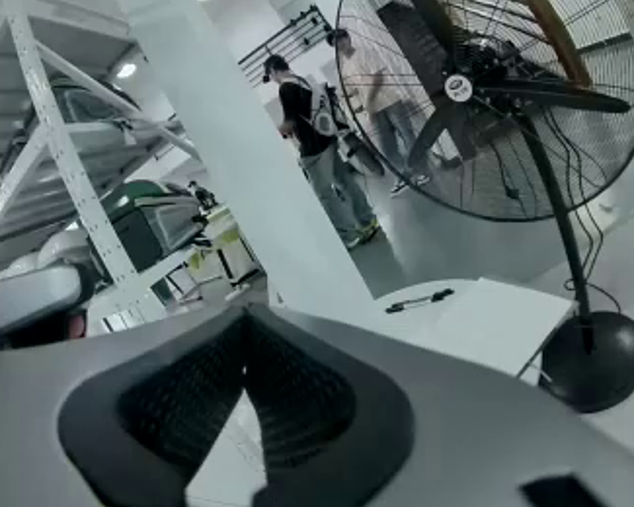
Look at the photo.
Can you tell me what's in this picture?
A tilted view past a gripper shows a large black fan on a stand, a pen on a white surface, metal shelving on the left, and two people standing in the background.

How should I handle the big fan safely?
Switch it off, then hold the stand.

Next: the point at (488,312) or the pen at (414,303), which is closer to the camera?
The point at (488,312) is the nearer one.

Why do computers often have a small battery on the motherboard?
It keeps the clock running, and on many machines preserves some settings, when the power is off.

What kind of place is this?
It looks like an indoor workshop or storage area with metal shelving and a pale floor.

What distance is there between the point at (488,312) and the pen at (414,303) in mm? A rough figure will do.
Somewhere around 181 millimetres.

